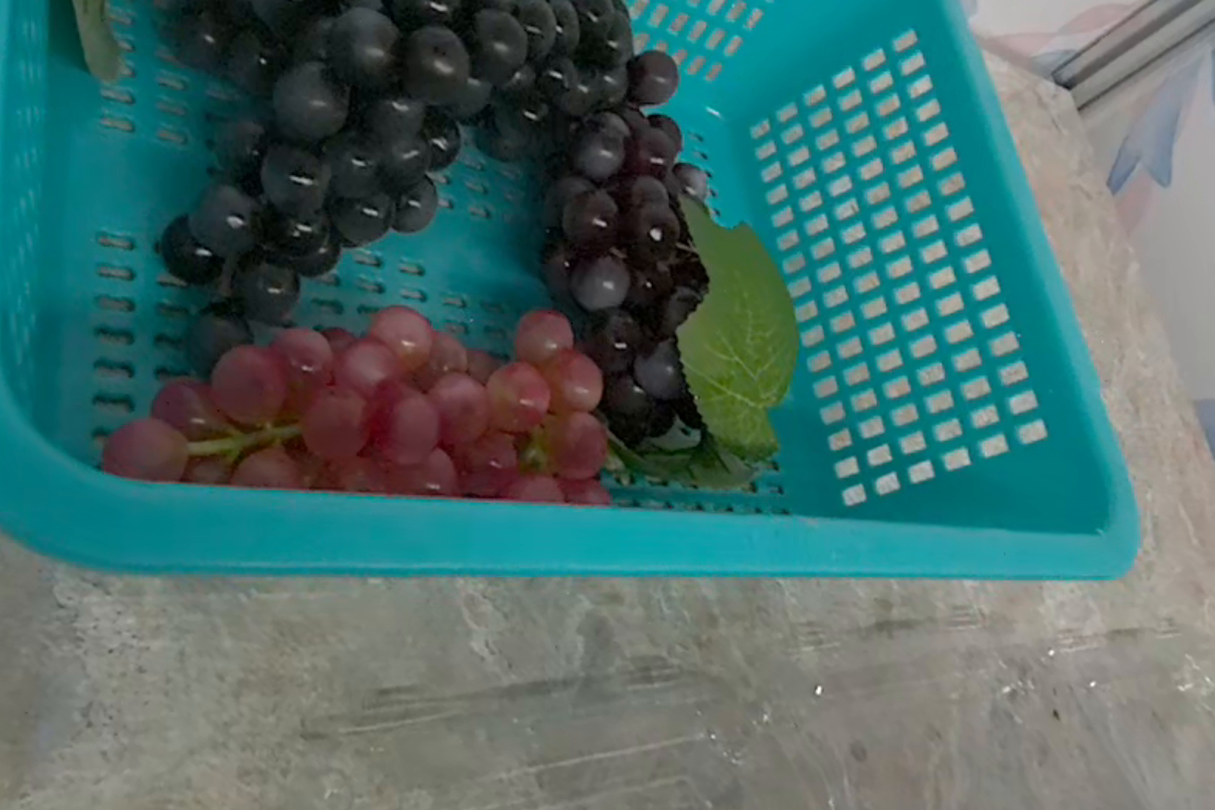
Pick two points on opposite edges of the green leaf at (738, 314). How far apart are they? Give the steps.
Physical size ~ 7.1 cm
Endpoints: (731, 452), (744, 228)
Apparent size = sqrt((744 - 731)**2 + (452 - 228)**2) = 224 px
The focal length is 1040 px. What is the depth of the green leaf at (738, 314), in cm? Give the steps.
Depth = focal length * physical size / apparent size = 1040 * 7.1 / 224 = 33.0 cm
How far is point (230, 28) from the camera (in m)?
0.295
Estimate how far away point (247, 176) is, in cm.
28.0
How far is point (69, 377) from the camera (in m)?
0.260
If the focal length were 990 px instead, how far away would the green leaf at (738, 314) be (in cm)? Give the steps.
Depth = focal length * physical size / apparent size = 990 * 7.1 / 224 = 31.4 cm
